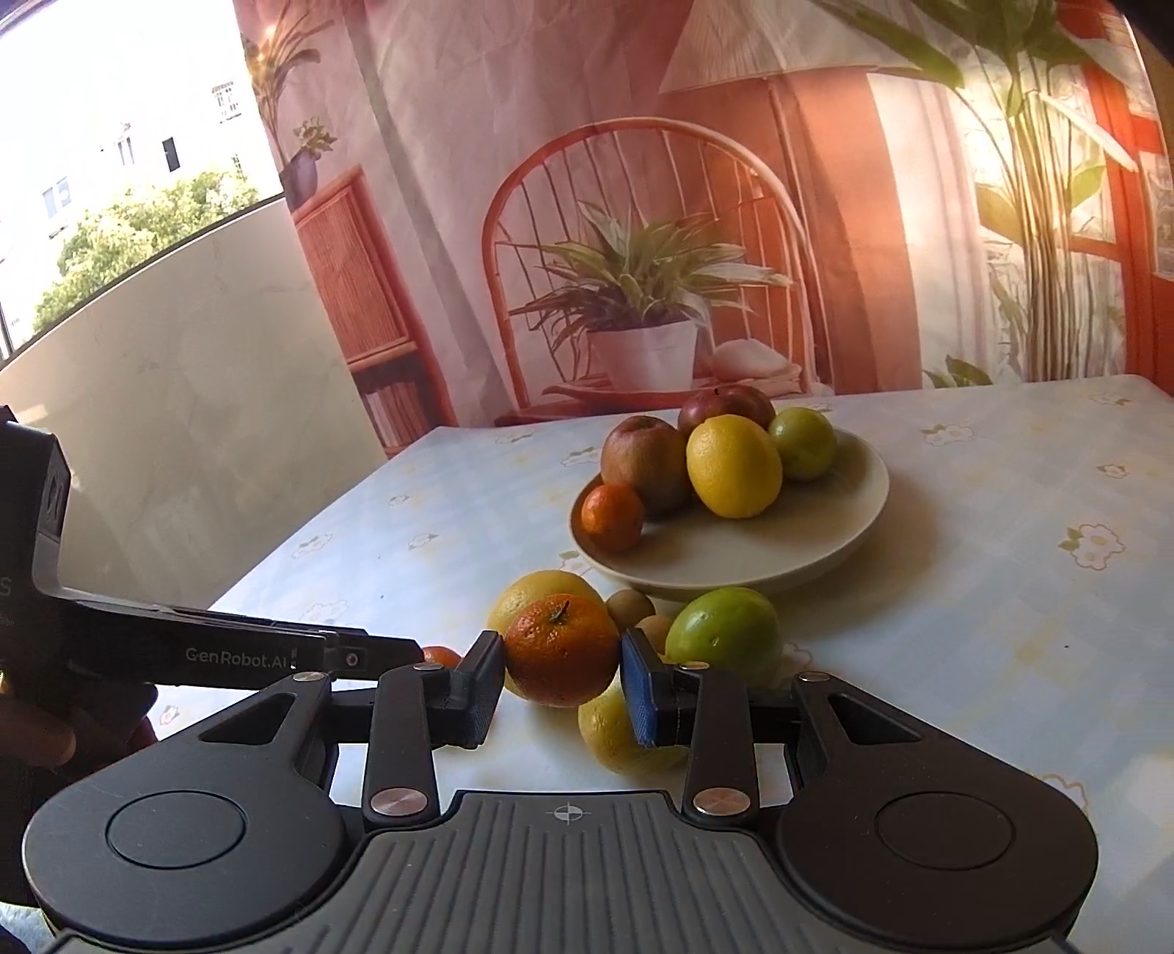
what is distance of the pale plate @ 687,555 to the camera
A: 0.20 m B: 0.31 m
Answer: B: 0.31 m
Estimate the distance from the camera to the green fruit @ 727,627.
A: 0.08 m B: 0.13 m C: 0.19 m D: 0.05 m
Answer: C: 0.19 m
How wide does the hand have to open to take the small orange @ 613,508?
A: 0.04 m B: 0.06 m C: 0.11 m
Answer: A: 0.04 m
